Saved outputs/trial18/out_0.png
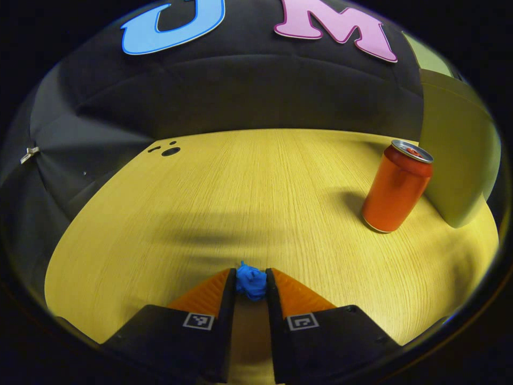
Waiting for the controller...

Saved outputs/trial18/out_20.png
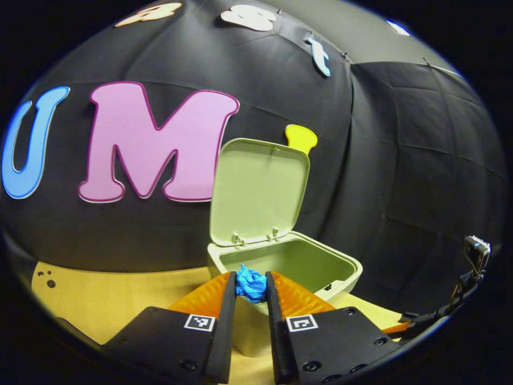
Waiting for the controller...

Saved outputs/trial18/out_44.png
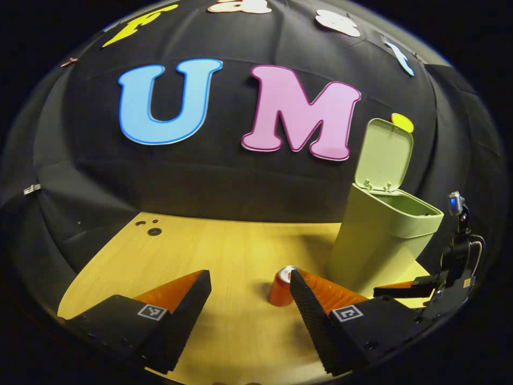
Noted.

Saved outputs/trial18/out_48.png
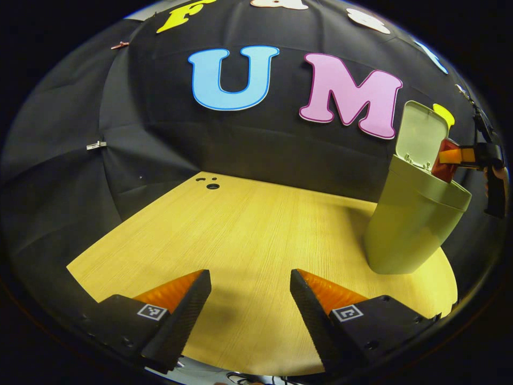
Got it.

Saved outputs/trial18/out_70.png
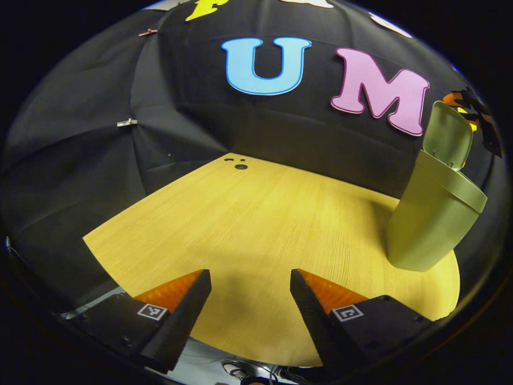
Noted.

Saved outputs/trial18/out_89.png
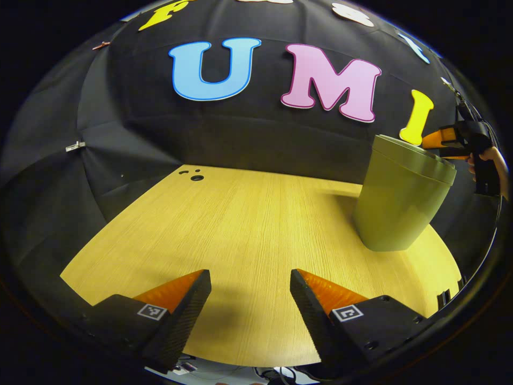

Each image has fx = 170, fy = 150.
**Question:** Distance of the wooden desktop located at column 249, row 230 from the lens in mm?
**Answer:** Roughly 405 mm from the viewpoint.

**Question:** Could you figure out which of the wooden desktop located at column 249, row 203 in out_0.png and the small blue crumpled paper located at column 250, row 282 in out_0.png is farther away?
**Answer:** That's the wooden desktop.

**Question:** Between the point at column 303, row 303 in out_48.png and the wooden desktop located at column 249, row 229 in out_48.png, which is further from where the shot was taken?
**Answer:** The wooden desktop located at column 249, row 229 in out_48.png, it's more distant.

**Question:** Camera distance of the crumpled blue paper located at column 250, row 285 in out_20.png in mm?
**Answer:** It's about 116 mm away.

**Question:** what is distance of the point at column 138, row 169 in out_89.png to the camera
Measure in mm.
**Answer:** The point at column 138, row 169 in out_89.png sits about 620 mm away.

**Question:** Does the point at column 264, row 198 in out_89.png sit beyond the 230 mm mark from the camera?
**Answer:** yes

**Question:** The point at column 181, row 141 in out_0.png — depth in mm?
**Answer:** About 428 mm.

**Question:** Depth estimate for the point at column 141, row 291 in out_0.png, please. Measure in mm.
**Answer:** The point at column 141, row 291 in out_0.png sits about 115 mm away.

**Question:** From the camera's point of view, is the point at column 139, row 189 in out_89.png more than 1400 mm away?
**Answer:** no

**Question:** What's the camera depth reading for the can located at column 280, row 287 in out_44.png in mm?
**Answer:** Its depth is about 272 mm.

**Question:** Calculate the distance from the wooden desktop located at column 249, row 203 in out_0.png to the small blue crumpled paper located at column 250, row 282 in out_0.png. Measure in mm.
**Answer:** Approximately 118 mm.

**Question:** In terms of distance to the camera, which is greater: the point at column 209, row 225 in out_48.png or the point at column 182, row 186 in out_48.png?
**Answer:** The more distant is the point at column 182, row 186 in out_48.png.

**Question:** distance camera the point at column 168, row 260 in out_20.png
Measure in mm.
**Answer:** It's 423 mm away.

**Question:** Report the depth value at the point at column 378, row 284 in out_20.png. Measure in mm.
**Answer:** I'd estimate 571 mm.

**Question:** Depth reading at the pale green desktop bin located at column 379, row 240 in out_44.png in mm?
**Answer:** The depth is 236 mm.

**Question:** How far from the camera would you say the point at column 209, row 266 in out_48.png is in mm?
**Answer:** Approximately 319 mm.

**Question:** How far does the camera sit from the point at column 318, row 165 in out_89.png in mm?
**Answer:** Estimated at 647 mm.

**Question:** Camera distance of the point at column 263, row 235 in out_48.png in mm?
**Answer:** Somewhere near 437 mm.

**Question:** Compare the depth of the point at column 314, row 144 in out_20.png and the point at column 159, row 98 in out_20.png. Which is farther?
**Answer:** The point at column 314, row 144 in out_20.png is further away.

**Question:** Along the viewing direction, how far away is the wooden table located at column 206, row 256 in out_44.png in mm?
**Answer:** I'd say 443 mm.

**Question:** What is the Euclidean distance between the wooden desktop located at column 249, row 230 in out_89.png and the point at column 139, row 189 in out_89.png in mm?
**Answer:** The distance is about 596 mm.

